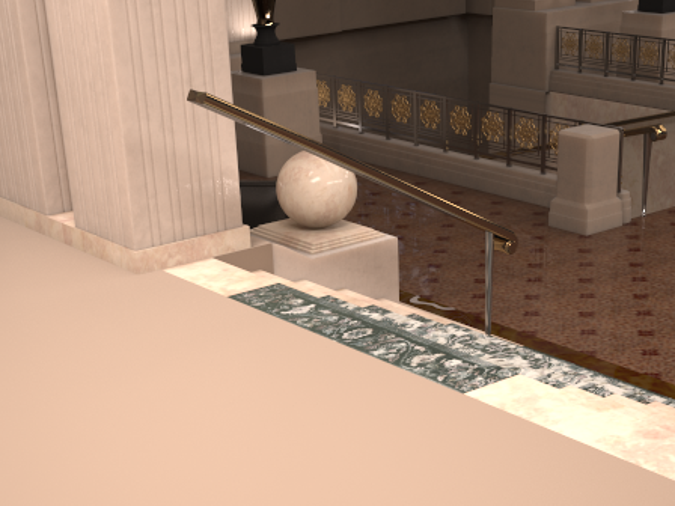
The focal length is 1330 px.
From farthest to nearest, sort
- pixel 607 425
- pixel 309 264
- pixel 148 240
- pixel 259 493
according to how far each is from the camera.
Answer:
pixel 309 264 > pixel 148 240 > pixel 607 425 > pixel 259 493

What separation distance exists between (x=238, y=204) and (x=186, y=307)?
1.09 metres

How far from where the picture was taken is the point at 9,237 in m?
8.18

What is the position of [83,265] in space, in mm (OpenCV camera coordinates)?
(-1412, 80, 7541)

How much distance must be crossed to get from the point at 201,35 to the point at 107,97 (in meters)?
0.60

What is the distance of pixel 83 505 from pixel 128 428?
26.7 inches

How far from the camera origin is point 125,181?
723 cm

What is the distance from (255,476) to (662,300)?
5.45 m

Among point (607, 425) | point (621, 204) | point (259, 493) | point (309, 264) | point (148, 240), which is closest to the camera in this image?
point (259, 493)

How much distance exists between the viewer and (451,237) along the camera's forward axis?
11373mm

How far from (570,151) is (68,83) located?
5.05 meters

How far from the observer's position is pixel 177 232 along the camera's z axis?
24.5ft

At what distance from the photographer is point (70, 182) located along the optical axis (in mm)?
7778

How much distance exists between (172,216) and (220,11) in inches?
43.3

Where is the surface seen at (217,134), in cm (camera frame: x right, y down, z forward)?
(-65, -63, 752)

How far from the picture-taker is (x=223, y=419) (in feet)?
17.6

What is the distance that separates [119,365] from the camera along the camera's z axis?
601 cm

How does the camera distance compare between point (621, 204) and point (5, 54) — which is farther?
point (621, 204)

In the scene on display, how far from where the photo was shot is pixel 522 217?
11.9 m

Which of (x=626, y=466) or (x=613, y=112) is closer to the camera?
(x=626, y=466)

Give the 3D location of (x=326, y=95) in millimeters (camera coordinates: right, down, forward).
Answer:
(-114, -1639, 14697)

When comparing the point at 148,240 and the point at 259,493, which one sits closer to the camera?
the point at 259,493

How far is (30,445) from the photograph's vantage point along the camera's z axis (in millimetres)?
5197
